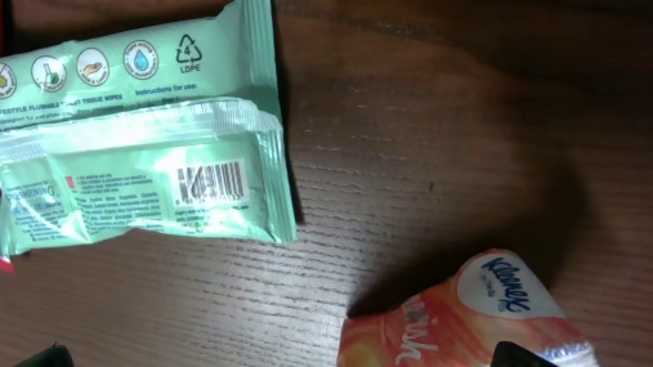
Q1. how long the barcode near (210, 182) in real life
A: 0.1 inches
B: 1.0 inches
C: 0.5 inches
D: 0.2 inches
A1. B

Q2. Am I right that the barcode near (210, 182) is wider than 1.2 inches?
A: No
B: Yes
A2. A

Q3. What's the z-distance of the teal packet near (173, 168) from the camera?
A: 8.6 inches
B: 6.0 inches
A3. B

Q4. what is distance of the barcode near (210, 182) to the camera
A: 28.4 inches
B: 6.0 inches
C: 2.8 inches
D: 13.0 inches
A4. B

